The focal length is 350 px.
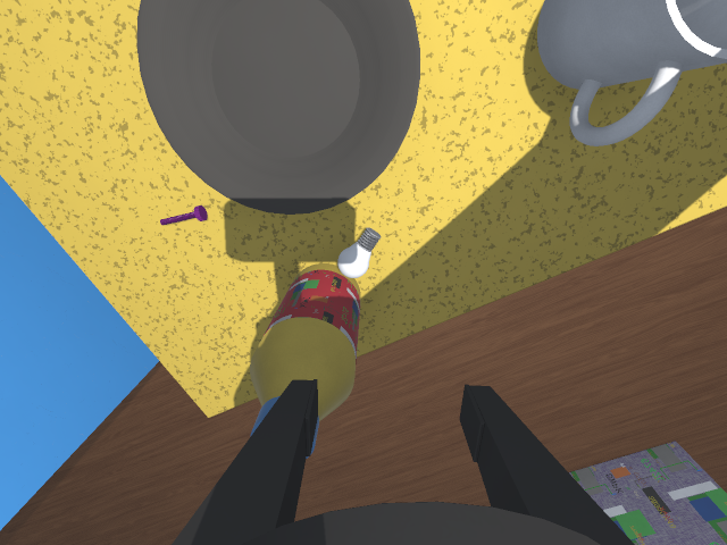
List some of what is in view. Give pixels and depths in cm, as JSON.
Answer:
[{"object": "bolt", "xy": [197, 212], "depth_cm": 26.6}, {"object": "plate", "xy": [282, 93], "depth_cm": 24.0}, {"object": "bulb", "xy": [358, 254], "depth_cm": 26.4}, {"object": "mug", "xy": [627, 52], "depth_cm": 16.5}, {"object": "bottle", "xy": [310, 341], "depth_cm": 18.9}]

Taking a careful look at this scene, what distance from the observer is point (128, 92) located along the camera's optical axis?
246 millimetres

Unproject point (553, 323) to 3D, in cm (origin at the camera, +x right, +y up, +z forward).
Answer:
(71.1, -18.9, 129.8)

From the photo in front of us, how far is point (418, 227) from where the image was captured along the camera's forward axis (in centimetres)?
27.7

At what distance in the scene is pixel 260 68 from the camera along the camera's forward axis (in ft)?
0.771

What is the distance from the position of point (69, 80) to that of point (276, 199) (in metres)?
0.165

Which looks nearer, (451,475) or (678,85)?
(678,85)

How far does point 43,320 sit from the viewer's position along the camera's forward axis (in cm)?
51.3

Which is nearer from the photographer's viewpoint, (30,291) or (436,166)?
(436,166)

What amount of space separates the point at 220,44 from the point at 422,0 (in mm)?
134

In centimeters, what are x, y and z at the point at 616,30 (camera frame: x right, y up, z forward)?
(11.7, 11.2, 16.1)

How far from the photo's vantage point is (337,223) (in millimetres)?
278

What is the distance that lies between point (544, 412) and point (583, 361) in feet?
0.914

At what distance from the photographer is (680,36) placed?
137 millimetres

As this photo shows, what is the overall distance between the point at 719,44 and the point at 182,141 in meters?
0.307

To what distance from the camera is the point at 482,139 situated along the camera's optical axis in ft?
0.824

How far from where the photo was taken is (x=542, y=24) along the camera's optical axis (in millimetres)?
219

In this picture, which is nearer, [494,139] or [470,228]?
[494,139]
